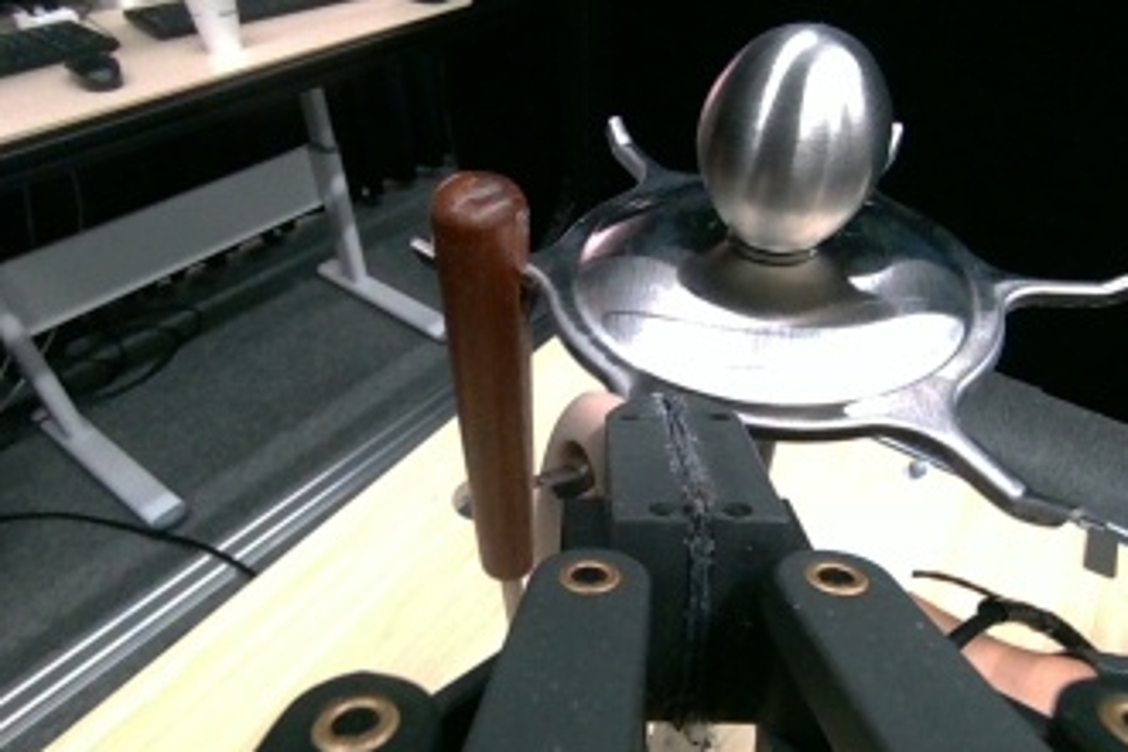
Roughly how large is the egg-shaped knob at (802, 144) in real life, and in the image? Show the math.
Real size ≈ 3.1 cm
Opposite edges: (725, 67), (860, 202)
Apparent size = sqrt((860 - 725)^2 + (202 - 67)^2) = 191 px
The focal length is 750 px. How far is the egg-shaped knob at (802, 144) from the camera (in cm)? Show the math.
Depth = focal length * real size / apparent size = 750 * 3.1 / 191 = 12.2 cm
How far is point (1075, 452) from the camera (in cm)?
152.3
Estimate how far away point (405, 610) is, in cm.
53.5
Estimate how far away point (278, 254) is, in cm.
215.0
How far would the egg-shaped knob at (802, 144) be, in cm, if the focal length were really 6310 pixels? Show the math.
Depth = focal length * real size / apparent size = 6310 * 3.1 / 191 = 102.4 cm
